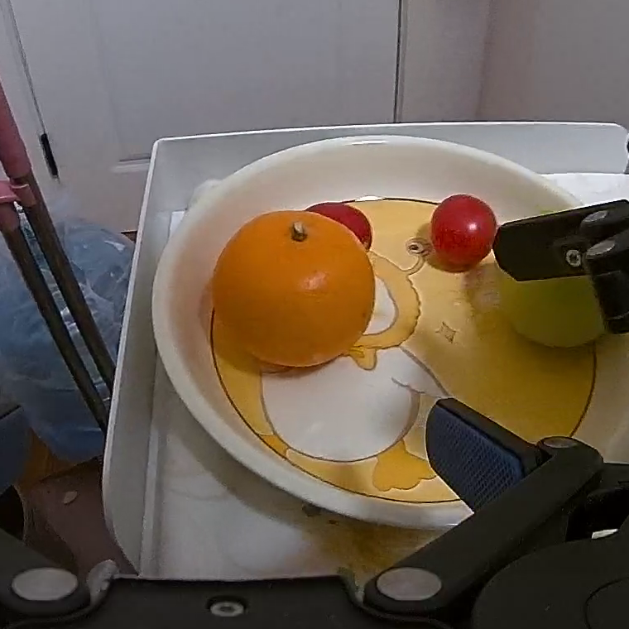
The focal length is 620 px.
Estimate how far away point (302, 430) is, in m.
0.21
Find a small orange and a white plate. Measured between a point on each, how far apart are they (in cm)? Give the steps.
Small orange: pixel (293, 277), depth ≈ 20.7 cm
White plate: pixel (348, 404), depth ≈ 22.1 cm
Offset across the image ≈ 5.2 cm
Depth offset = 22.1 - 20.7 = 1.4 cm
Total distance = sqrt(offset across the image^2 + depth offset^2) = sqrt(5.2^2 + 1.4^2) = 5.4 cm
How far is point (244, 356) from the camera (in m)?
0.24
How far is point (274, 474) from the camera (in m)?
0.17
